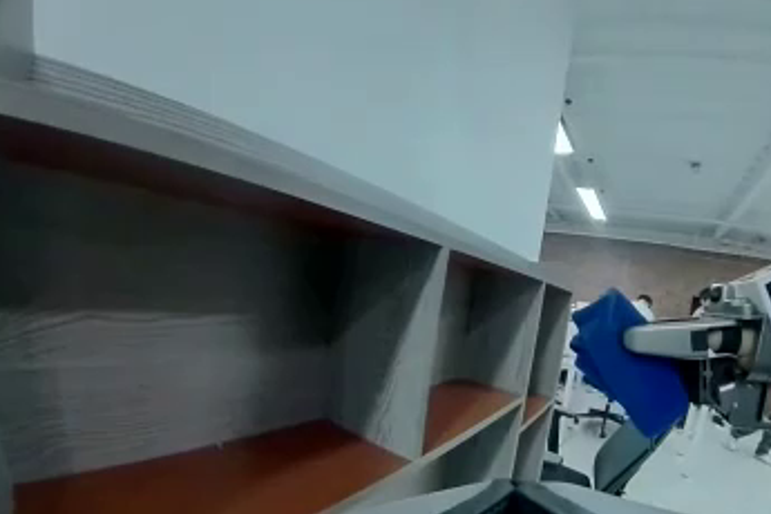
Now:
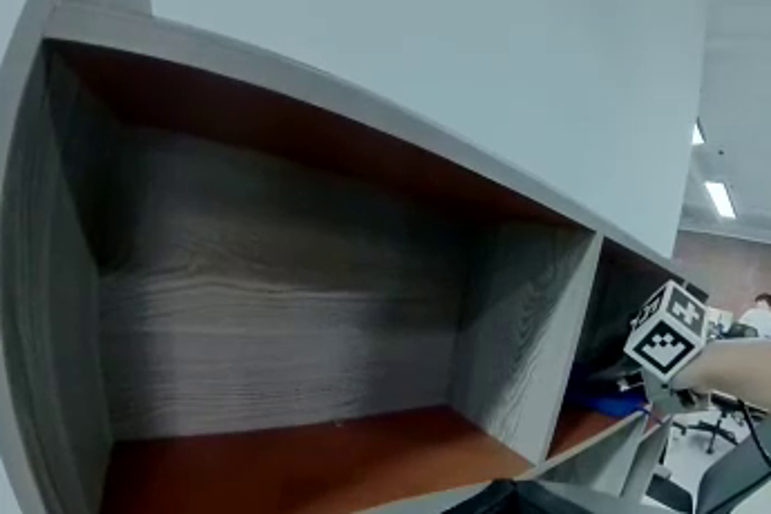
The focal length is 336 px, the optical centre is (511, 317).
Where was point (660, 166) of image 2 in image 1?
[521, 178]
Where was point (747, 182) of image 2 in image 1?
[616, 186]
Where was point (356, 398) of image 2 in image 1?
[235, 419]
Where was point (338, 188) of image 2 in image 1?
[204, 218]
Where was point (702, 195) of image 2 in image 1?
[575, 200]
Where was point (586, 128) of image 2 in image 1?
[445, 147]
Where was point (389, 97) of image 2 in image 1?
[252, 128]
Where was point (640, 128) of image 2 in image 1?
[500, 144]
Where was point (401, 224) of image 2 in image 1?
[265, 248]
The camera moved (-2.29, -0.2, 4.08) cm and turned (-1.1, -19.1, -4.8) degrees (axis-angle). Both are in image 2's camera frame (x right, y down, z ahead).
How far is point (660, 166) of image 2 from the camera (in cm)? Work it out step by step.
In image 1: (521, 178)
Lens distortion: too large to triangulate
Depth by eye: about 64.7 cm
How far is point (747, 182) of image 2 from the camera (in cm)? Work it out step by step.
In image 1: (616, 186)
Lens distortion: too large to triangulate
Depth by eye: about 338.4 cm
